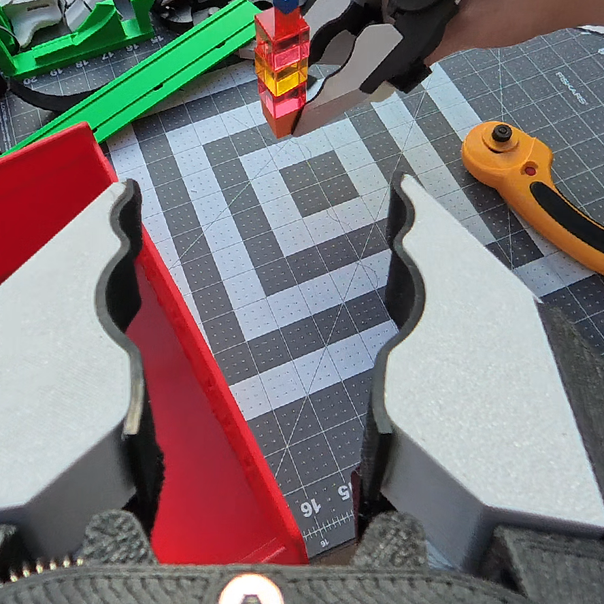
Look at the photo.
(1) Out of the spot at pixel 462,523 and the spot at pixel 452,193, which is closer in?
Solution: spot at pixel 462,523
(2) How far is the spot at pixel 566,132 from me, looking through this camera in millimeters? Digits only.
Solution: 457
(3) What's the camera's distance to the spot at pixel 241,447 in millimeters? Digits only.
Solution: 310
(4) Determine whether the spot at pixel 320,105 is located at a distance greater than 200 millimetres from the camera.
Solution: yep
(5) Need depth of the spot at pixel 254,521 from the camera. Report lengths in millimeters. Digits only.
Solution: 353
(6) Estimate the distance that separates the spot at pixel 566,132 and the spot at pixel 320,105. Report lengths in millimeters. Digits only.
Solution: 235
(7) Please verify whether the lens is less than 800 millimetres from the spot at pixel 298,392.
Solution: yep
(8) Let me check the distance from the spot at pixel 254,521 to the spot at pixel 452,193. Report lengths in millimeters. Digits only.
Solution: 278
